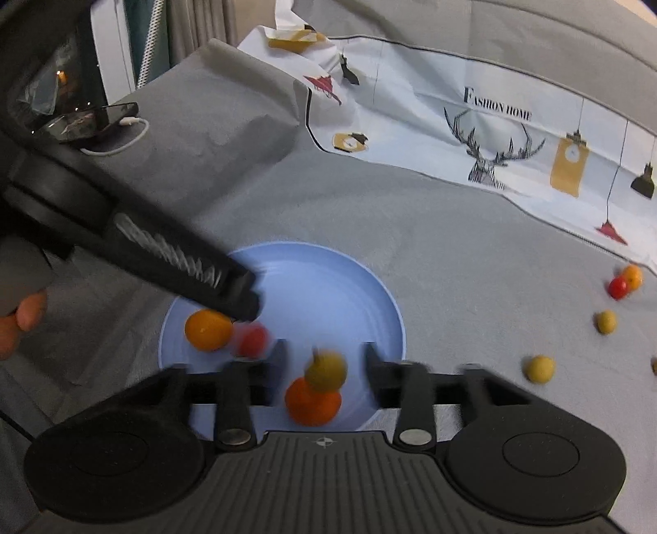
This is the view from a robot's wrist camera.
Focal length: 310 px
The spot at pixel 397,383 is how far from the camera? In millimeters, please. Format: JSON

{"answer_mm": 92}

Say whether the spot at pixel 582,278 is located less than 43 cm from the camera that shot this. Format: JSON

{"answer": true}

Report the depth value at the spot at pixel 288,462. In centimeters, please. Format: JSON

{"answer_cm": 5.0}

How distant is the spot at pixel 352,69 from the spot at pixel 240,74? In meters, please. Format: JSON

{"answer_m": 0.231}

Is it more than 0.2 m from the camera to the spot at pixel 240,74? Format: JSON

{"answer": true}

